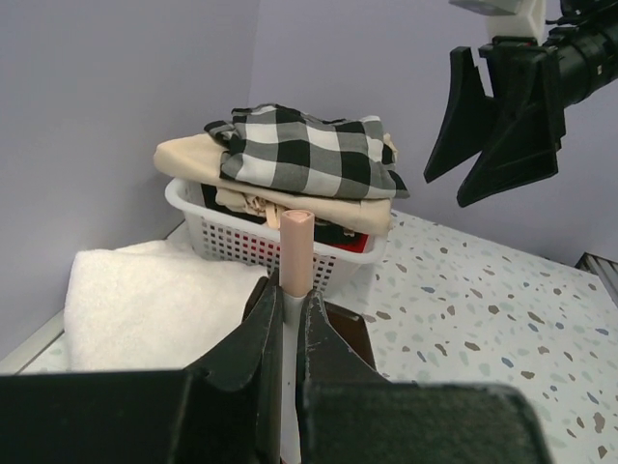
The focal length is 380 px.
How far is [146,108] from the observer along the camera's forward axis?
455 mm

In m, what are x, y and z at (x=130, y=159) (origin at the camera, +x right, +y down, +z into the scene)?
(-0.224, -0.092, 0.454)

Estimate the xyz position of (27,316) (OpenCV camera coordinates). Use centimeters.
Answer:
(-28.7, 8.1, 37.1)

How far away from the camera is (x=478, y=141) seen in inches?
14.53

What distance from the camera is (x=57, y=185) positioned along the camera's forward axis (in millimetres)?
359

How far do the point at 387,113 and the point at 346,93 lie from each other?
0.087m

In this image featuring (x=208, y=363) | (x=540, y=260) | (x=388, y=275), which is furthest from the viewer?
(x=540, y=260)

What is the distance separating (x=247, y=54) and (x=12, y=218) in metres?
0.500

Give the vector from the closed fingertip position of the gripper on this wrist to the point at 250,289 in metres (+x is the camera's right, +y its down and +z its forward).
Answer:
(-0.066, 0.038, 0.285)

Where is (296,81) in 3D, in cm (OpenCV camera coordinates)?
(-3.5, -29.4, 71.9)

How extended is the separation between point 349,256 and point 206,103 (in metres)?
0.363

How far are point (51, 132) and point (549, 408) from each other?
59.2 centimetres

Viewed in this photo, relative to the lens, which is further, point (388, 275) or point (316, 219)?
point (388, 275)

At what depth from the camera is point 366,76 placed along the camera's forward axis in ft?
2.250

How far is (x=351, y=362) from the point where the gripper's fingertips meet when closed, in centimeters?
7.0

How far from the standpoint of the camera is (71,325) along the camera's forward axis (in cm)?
35.6

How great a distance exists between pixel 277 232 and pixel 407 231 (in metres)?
0.342

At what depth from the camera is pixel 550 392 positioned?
0.448m

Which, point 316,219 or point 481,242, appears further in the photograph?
point 481,242

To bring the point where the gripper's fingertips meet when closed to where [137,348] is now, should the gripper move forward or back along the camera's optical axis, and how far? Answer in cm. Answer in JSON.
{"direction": "forward", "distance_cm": 19.9}

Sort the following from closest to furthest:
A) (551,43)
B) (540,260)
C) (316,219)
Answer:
(551,43)
(316,219)
(540,260)

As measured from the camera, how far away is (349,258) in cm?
40.4

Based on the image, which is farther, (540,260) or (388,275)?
(540,260)

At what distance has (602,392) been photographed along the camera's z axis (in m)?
0.465

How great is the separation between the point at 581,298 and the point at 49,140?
0.771 metres

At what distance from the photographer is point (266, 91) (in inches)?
29.22

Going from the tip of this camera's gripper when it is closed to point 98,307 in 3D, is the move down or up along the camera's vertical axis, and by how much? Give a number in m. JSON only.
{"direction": "down", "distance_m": 0.048}
